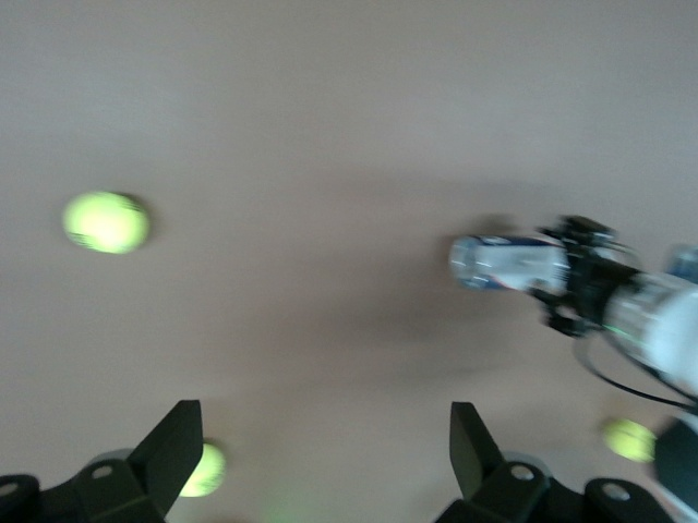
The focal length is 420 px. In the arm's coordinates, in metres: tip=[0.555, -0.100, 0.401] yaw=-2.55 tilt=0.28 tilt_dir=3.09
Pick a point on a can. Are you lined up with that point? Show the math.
Can: at (508, 264)
Spot straight below the gripper: (272, 237)
Offset right in the image ≈ 0.290 m
Offset up in the image ≈ -0.036 m
Image right, in the arm's axes = (cos(yaw), sin(yaw)) = (cos(-2.55), sin(-2.55)) = (-0.830, -0.558)
Image up, in the arm's axes = (-sin(yaw), cos(yaw)) = (0.558, -0.830)
Move = offset right × image right + offset up × image up = 0.290 × (-0.830, -0.558) + (-0.036) × (0.558, -0.830) = (-0.261, -0.132) m
Goal = tip + move = (0.555, -0.100) + (-0.261, -0.132) = (0.294, -0.232) m
Distance to move = √((-0.261)² + (-0.132)²) = 0.292 m
Lined up (within 0.02 m)? 0.292 ≥ 0.02, so no
